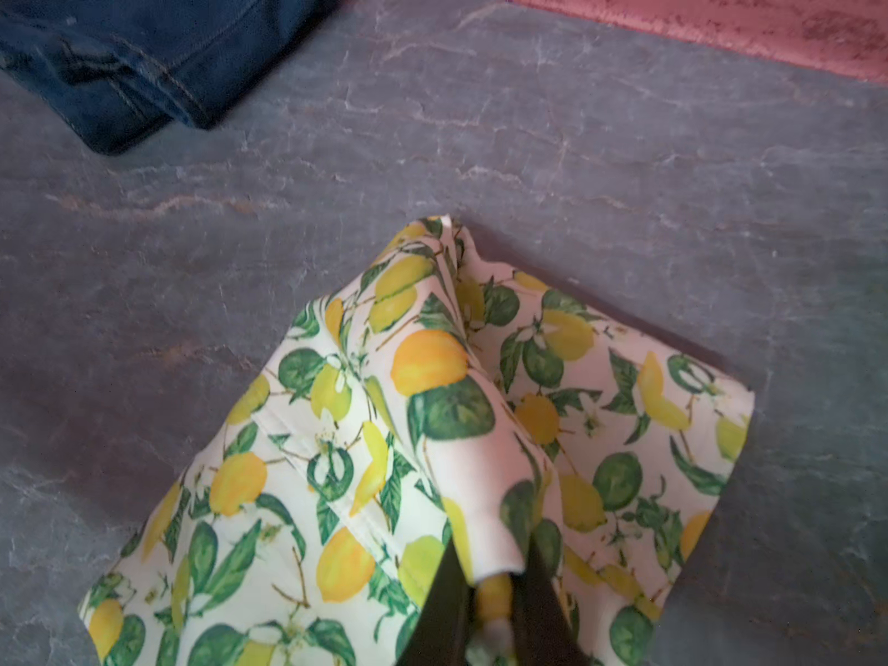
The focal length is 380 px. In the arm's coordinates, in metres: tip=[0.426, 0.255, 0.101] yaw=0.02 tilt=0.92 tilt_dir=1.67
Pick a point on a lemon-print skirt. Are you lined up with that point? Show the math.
Lemon-print skirt: pixel (456, 408)
Going straight down, the gripper lands at: (480, 538)
Gap right in the image ≈ -0.003 m
Gap up in the image ≈ 0.026 m
Image right, in the arm's axes = (cos(yaw), sin(yaw)) = (cos(0.02), sin(0.02)) = (1.000, 0.020)
Image up, in the arm's axes = (-sin(yaw), cos(yaw)) = (-0.020, 1.000)
Move = gap right * image right + gap up * image up = -0.003 * (1.000, 0.020) + 0.026 * (-0.020, 1.000) = (-0.004, 0.026) m
Target = tip + move = (0.426, 0.255) + (-0.004, 0.026) = (0.422, 0.281) m
Distance to move = sqrt((-0.004)^2 + 0.026^2) = 0.026 m
Lined up (within 0.02 m)? 0.026 >= 0.02, so no
